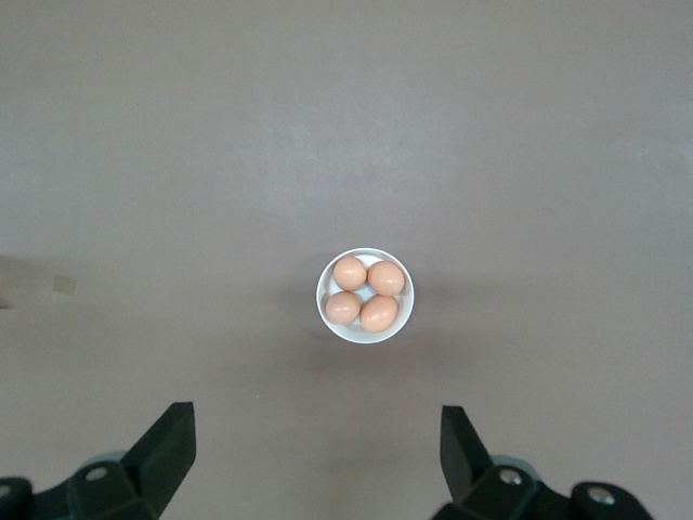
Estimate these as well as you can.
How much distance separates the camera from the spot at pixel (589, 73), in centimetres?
52.8cm
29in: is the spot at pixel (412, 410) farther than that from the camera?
no
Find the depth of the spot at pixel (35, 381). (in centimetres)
58.4cm
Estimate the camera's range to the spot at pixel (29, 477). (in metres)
0.599m
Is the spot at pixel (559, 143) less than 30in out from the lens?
yes
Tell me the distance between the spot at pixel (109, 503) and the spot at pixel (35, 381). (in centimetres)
63.2cm
